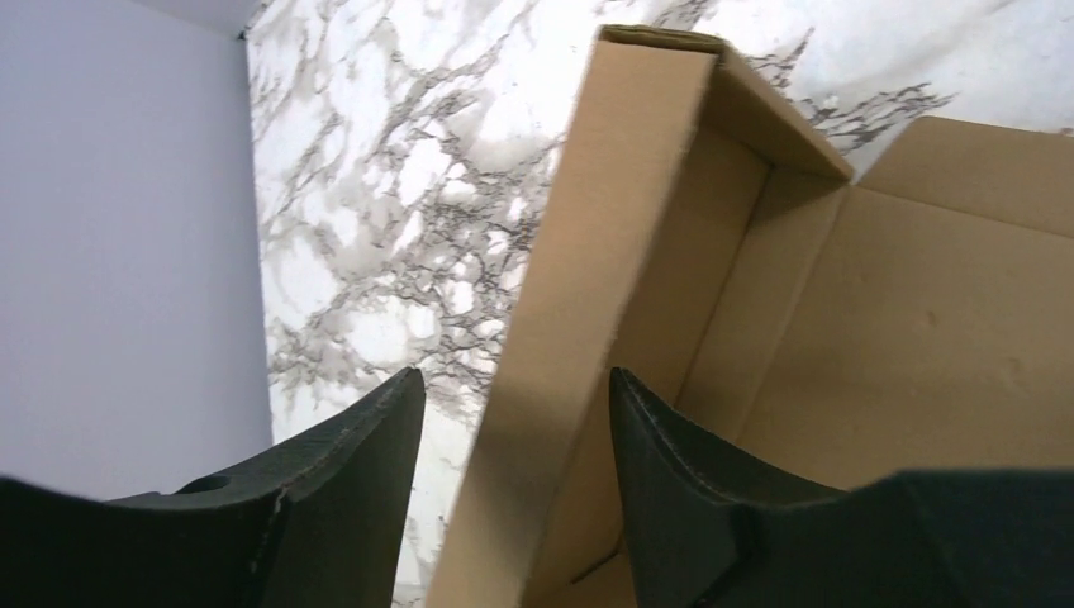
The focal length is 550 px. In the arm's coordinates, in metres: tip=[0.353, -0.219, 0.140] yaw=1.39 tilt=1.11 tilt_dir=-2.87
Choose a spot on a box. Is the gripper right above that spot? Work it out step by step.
Box: pixel (840, 313)
Where the gripper would land: (672, 368)
Offset right in the image: about 0.055 m
Offset up in the image: about 0.020 m
Image right, in the arm's axes = (cos(yaw), sin(yaw)) = (cos(1.39), sin(1.39)) = (0.180, 0.984)
Image up, in the arm's axes = (-sin(yaw), cos(yaw)) = (-0.984, 0.180)
Move = offset right * image right + offset up * image up = 0.055 * (0.180, 0.984) + 0.020 * (-0.984, 0.180) = (-0.010, 0.058) m
Goal = tip + move = (0.353, -0.219) + (-0.010, 0.058) = (0.343, -0.161) m
Distance to move = sqrt((-0.010)^2 + 0.058^2) = 0.059 m
Lined up (within 0.02 m)? 0.059 >= 0.02, so no
